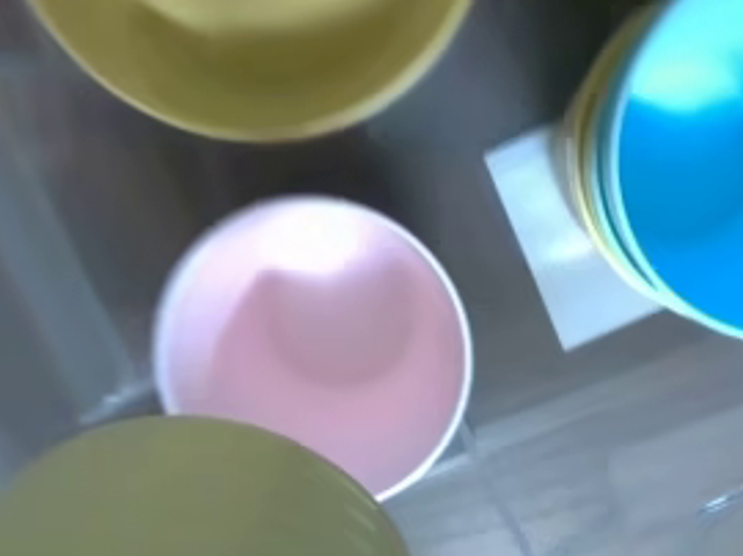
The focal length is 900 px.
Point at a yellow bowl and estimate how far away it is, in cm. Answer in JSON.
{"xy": [257, 26], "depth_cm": 26.4}
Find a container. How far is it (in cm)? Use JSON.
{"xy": [692, 477], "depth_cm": 32.9}
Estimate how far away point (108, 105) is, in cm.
28.7
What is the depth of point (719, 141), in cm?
25.5
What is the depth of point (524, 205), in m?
0.30
